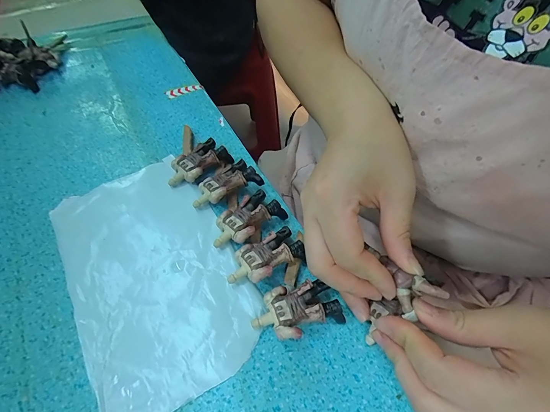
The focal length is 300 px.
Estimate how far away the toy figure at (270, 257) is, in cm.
22.4
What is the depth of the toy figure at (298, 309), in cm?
20.5
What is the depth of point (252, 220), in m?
0.233
